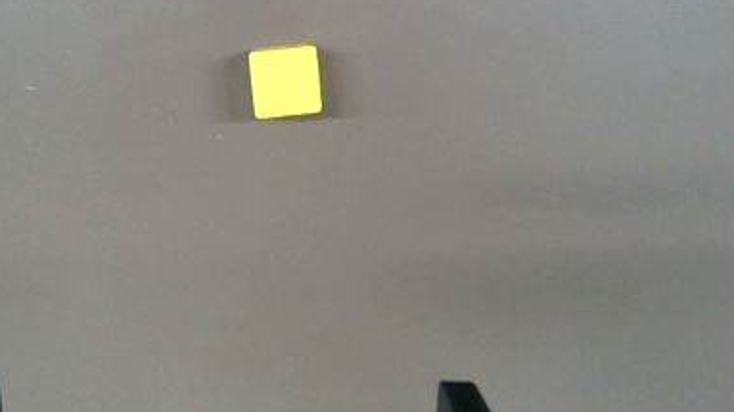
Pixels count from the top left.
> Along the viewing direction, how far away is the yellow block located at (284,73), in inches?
Estimated at 21.2 inches.
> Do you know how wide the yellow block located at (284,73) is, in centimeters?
Somewhere near 4.9 centimeters.
